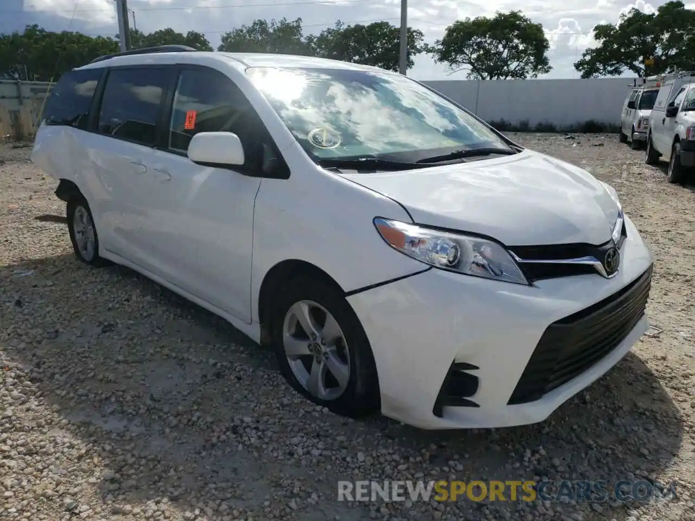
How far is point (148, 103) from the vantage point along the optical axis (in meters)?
3.98

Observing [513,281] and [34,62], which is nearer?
[513,281]

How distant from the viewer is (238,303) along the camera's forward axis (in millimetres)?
3229

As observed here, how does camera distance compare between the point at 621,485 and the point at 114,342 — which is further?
the point at 114,342

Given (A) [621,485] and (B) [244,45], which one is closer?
(A) [621,485]

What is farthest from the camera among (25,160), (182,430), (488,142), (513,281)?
(25,160)

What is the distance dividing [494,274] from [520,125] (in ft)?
92.4

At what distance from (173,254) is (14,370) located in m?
1.12

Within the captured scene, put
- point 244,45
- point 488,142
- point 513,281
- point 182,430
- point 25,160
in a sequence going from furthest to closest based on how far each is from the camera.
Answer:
point 244,45
point 25,160
point 488,142
point 182,430
point 513,281

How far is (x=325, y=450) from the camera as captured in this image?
8.80ft

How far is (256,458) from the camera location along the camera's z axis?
2643 millimetres

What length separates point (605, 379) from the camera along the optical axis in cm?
328

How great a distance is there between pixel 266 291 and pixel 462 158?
1.27 meters

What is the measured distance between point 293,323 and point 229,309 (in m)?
0.53

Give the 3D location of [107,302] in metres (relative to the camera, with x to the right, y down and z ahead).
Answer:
(-1.81, 0.31, 4.43)

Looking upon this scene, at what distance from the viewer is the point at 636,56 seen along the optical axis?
38281mm

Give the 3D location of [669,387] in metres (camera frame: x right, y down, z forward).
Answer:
(1.77, 0.70, 3.22)

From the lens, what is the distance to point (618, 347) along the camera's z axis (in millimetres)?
2863

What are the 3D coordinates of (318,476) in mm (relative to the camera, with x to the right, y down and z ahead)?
(-125, 932, 2525)

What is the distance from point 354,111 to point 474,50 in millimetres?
45213

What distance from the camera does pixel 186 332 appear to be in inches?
154

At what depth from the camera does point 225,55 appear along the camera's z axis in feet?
11.7

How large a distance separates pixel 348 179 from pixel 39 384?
6.93 feet
